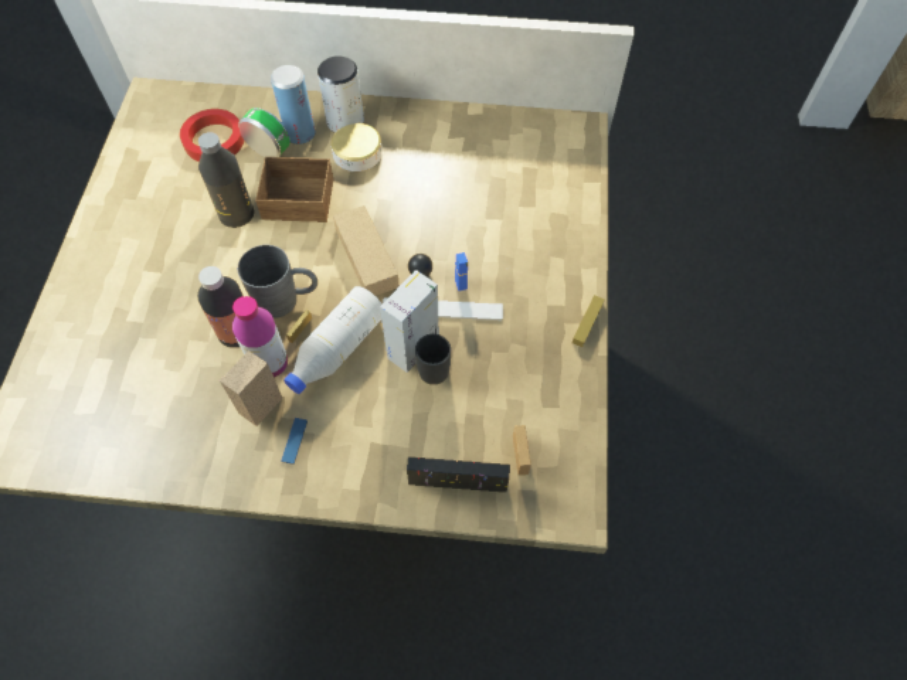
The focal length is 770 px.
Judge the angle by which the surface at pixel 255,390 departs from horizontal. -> About 90°
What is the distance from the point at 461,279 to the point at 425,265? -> About 5.9 centimetres
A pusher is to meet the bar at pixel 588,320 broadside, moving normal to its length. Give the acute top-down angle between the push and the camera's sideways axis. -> About 26°
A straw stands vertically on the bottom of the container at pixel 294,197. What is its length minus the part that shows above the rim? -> About 4.8 centimetres
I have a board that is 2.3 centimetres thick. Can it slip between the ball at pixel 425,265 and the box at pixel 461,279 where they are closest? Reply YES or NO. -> YES
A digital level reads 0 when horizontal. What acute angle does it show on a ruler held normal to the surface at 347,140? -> About 90°
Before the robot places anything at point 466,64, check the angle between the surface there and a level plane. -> About 90°
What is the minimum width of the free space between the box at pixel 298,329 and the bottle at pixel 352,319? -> About 3.2 centimetres
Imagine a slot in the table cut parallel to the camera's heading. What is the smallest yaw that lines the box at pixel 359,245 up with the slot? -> About 24°
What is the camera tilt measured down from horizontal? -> About 61°
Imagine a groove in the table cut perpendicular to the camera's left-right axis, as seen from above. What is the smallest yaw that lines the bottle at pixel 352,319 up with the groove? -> About 35°
